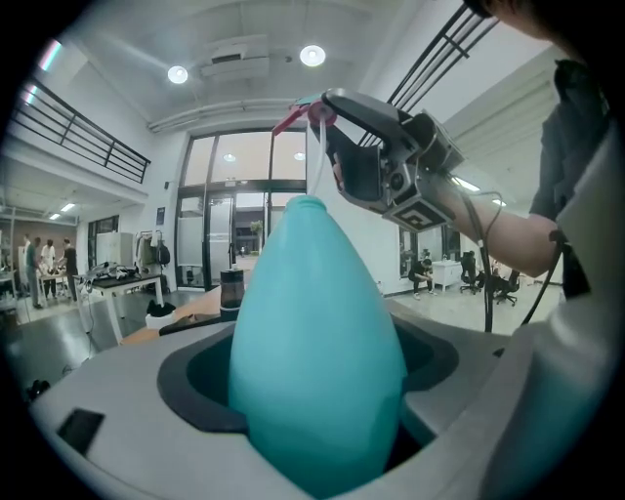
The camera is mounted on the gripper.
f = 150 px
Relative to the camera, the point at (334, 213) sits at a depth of 2.52 metres.
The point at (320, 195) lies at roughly 2.49 metres from the camera.
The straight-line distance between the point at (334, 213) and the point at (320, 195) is 0.39 metres.
